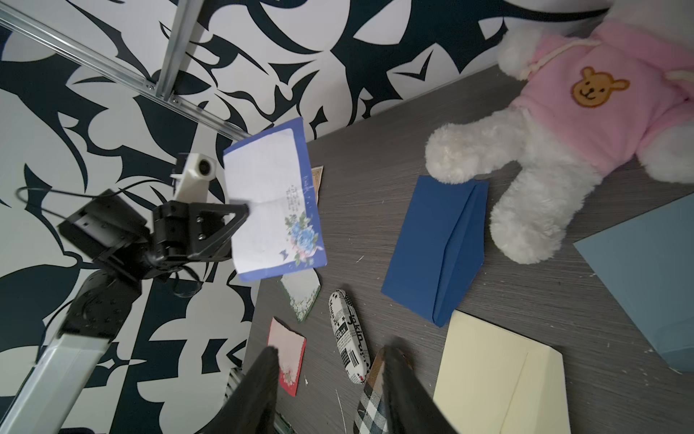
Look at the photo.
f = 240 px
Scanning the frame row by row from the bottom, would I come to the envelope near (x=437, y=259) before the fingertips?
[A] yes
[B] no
[B]

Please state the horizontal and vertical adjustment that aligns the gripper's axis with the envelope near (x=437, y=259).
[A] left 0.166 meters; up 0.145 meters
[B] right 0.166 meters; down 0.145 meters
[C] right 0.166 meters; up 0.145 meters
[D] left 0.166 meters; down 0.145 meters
[B]

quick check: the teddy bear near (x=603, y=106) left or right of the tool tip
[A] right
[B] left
[A]

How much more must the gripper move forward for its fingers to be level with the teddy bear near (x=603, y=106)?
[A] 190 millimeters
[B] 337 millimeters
[A]

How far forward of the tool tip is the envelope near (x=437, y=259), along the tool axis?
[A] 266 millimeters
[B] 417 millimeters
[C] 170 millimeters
[A]

